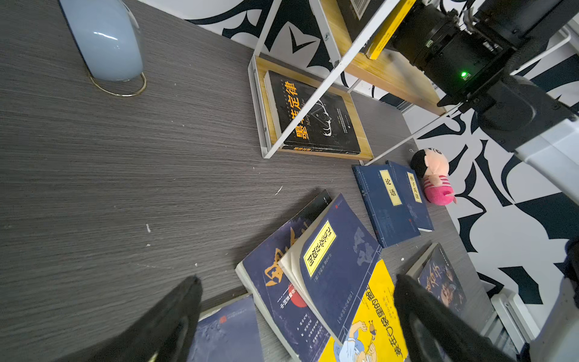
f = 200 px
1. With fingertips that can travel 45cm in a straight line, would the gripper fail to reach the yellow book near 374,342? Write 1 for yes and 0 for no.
0
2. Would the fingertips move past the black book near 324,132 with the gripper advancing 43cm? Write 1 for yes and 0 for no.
1
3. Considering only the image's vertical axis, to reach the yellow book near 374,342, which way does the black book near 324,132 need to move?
Down.
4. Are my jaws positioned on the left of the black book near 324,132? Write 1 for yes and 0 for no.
1
